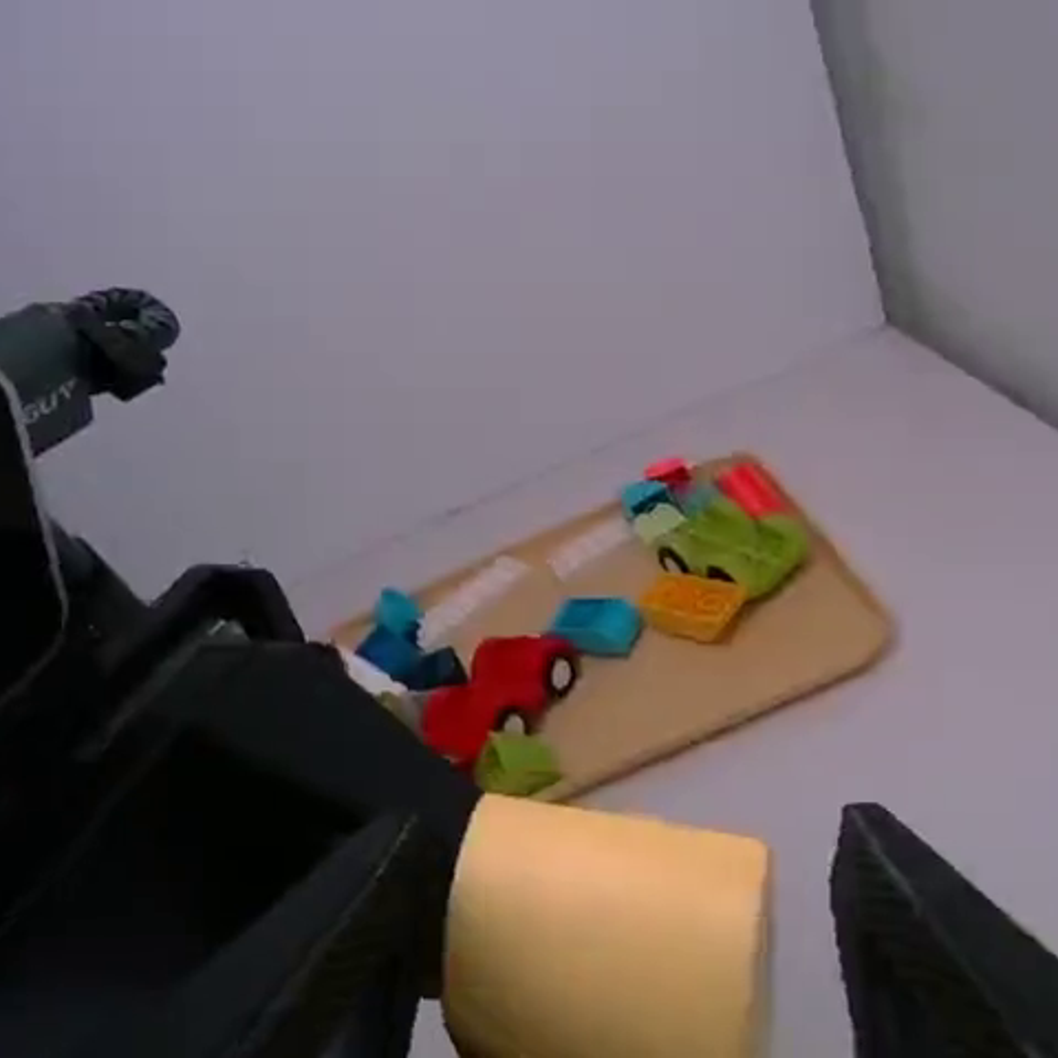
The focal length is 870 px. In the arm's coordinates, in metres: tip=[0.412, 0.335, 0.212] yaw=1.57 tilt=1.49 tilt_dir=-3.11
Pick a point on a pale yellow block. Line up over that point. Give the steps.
Pale yellow block: pixel (607, 940)
Going straight down, the gripper lands at: (635, 856)
Gap right in the picture ≈ -0.001 m
Gap up in the picture ≈ -0.013 m
Picture right, in the arm's axes = (cos(yaw), sin(yaw)) = (cos(1.57), sin(1.57)) = (0.001, 1.000)
Picture up, in the arm's axes = (-sin(yaw), cos(yaw)) = (-1.000, 0.001)
Move = gap right × picture right + gap up × picture up = -0.001 × (0.001, 1.000) + (-0.013) × (-1.000, 0.001) = (0.013, -0.001) m
New position = tip + move = (0.412, 0.335) + (0.013, -0.001) = (0.425, 0.334) m
Length of the move = √(0.013² + (-0.001)²) = 0.013 m
Lined up before the move (within 0.02 m)? 0.013 < 0.02, so yes
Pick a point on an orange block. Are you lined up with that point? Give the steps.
Orange block: pixel (691, 607)
Going straight down, the gripper lands at: (635, 856)
Gap right in the picture ≈ -0.046 m, after correcting for the viewing angle (in raw pixels, the point is right of the landing spot)
Gap up in the picture ≈ 0.357 m
Picture right, in the arm's axes = (cos(yaw), sin(yaw)) = (cos(1.57), sin(1.57)) = (0.001, 1.000)
Picture up, in the arm's axes = (-sin(yaw), cos(yaw)) = (-1.000, 0.001)
Move = gap right × picture right + gap up × picture up = -0.046 × (0.001, 1.000) + 0.357 × (-1.000, 0.001) = (-0.357, -0.046) m
New position = tip + move = (0.412, 0.335) + (-0.357, -0.046) = (0.055, 0.289) m
Length of the move = √((-0.357)² + (-0.046)²) = 0.360 m
Lined up (within 0.02 m)? 0.360 ≥ 0.02, so no
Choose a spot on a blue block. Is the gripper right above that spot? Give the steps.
Blue block: pixel (598, 627)
Going straight down, the gripper lands at: (635, 856)
Gap right in the picture ≈ -0.105 m
Gap up in the picture ≈ 0.363 m
Picture right, in the arm's axes = (cos(yaw), sin(yaw)) = (cos(1.57), sin(1.57)) = (0.001, 1.000)
Picture up, in the arm's axes = (-sin(yaw), cos(yaw)) = (-1.000, 0.001)
Move = gap right × picture right + gap up × picture up = -0.105 × (0.001, 1.000) + 0.363 × (-1.000, 0.001) = (-0.363, -0.105) m
New position = tip + move = (0.412, 0.335) + (-0.363, -0.105) = (0.049, 0.230) m
Length of the move = √((-0.363)² + (-0.105)²) = 0.378 m
Lined up (within 0.02 m)? 0.378 ≥ 0.02, so no
